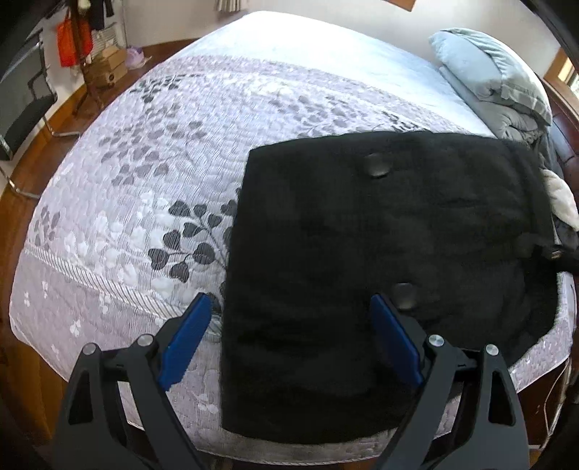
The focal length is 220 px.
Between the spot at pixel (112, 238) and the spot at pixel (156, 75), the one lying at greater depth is the spot at pixel (156, 75).
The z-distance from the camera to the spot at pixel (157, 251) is 20 cm.
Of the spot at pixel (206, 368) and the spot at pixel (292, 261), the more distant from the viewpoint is the spot at pixel (206, 368).
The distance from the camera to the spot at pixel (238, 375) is 12 cm.
